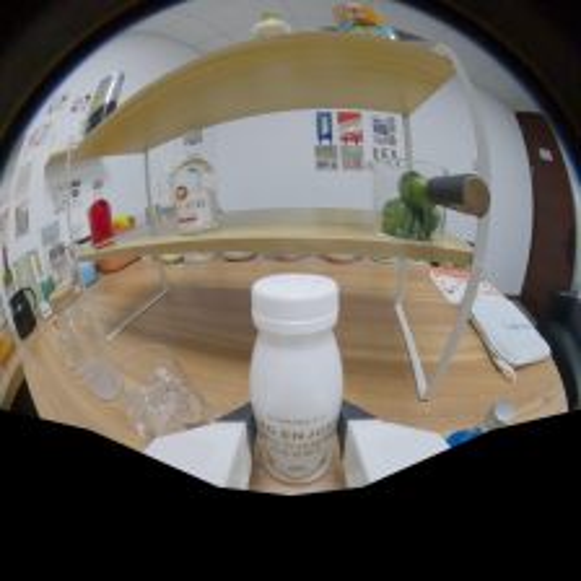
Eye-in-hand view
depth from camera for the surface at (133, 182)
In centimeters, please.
It's about 97.8 cm away.

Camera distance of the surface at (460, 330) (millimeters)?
About 143 mm from the camera.

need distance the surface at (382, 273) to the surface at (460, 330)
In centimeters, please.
Close to 37.5 cm.

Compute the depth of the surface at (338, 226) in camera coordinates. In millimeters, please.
Approximately 175 mm.

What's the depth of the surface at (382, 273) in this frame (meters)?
Its depth is about 0.502 m.

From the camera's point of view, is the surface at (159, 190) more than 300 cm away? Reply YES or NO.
NO

